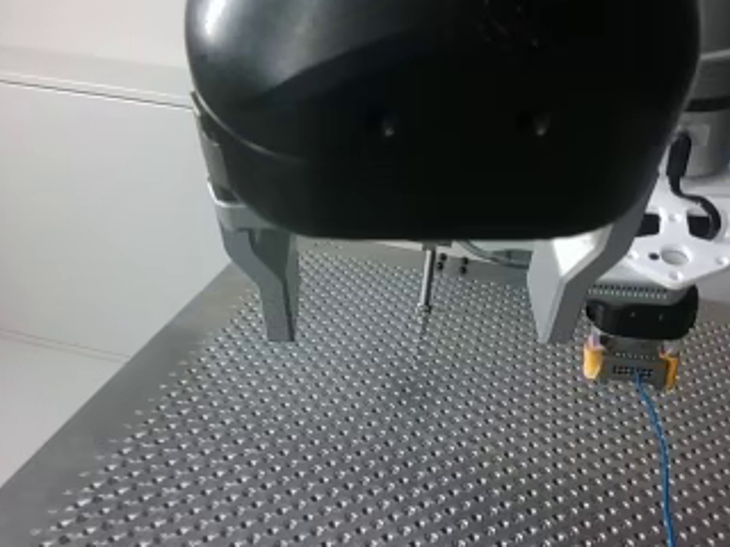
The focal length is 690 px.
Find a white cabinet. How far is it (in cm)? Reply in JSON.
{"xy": [69, 215], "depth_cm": 163.7}
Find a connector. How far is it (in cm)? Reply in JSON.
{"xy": [630, 363], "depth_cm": 51.0}
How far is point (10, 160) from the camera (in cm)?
160.8
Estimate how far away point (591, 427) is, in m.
0.631
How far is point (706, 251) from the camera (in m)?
0.371
